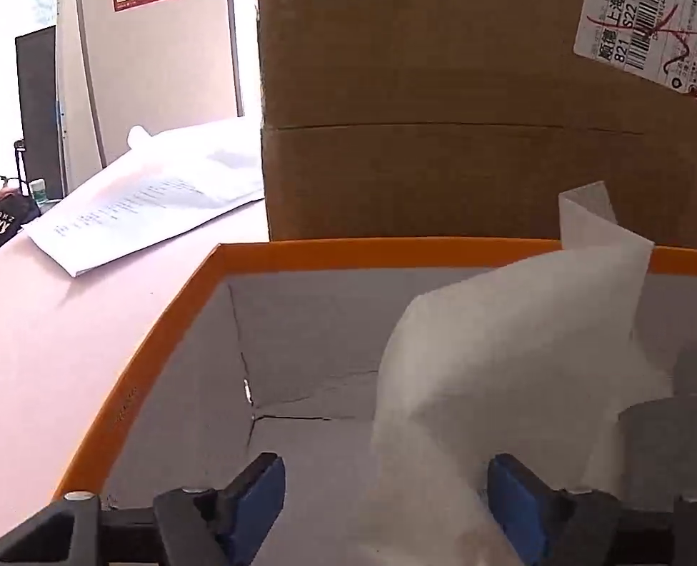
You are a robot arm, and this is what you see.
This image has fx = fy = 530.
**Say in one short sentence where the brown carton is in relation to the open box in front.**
The brown carton is just behind the open box with the orange rim.

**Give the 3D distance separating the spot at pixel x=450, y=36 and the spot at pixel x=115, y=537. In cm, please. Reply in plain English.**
The distance separating the spot at pixel x=450, y=36 and the spot at pixel x=115, y=537 is roughly 22.0 cm.

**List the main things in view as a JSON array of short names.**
["open box with orange rim", "crumpled pale sheet", "brown cardboard carton", "shipping label", "printed paper", "table", "gripper fingers"]

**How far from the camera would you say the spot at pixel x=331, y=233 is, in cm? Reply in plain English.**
Relative to the camera, the spot at pixel x=331, y=233 sits at a depth of 26.0 cm.

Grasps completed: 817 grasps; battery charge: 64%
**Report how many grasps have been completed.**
817 grasps

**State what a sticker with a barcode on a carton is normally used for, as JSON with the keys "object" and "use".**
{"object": "barcode sticker", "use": "identifying and tracking a parcel"}

